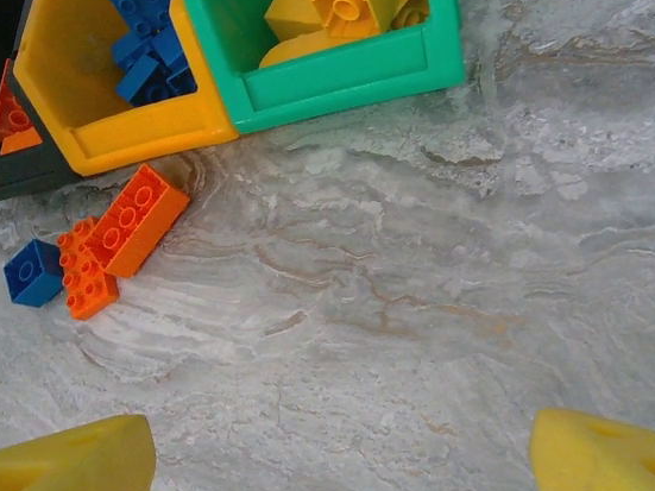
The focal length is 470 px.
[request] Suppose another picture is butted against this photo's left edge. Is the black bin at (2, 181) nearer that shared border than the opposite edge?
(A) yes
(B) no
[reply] A
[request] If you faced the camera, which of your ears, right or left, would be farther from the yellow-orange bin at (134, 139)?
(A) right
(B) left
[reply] B
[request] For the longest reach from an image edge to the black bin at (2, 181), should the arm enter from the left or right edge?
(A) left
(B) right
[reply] B
